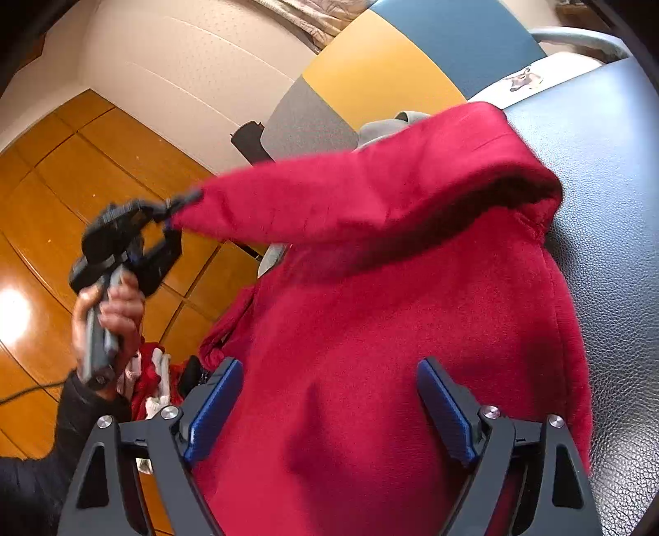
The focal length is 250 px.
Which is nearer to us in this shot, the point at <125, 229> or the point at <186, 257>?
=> the point at <125, 229>
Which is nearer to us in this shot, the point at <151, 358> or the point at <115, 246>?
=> the point at <115, 246>
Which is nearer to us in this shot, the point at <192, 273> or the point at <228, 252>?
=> the point at <192, 273>
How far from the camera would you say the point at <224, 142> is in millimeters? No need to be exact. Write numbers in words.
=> one thousand one hundred seventy-eight millimetres
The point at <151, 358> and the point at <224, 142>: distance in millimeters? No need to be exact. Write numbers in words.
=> one thousand two hundred forty-three millimetres
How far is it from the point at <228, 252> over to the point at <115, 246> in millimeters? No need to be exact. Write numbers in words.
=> one thousand one hundred fifty-seven millimetres
